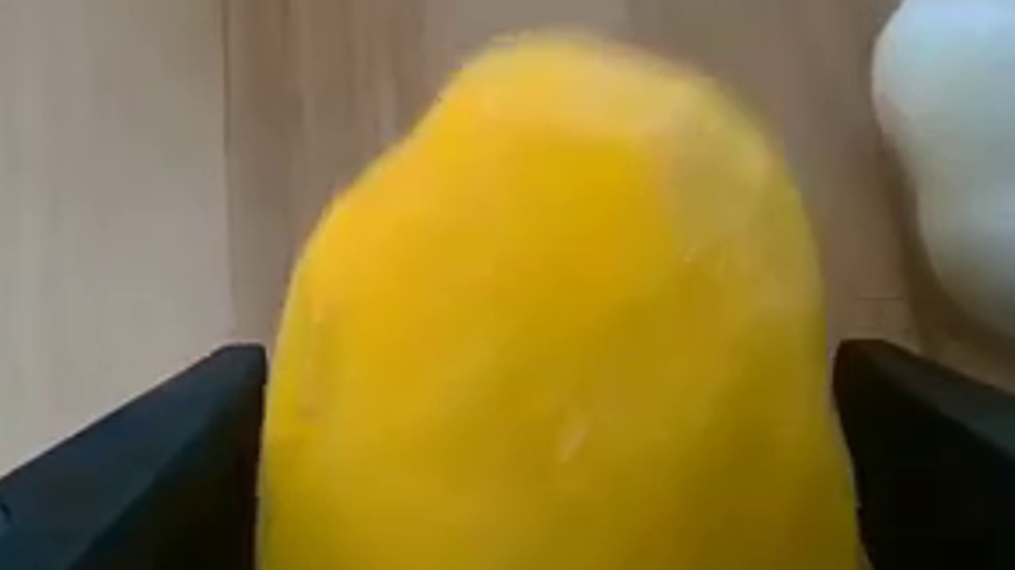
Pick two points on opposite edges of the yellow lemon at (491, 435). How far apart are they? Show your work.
True span: about 4.4 cm
Opposite edges: (267, 435), (838, 435)
Span in the image = 838 - 267 = 571 px
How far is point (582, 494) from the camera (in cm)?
7.7
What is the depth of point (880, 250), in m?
0.12
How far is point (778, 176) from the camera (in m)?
0.09
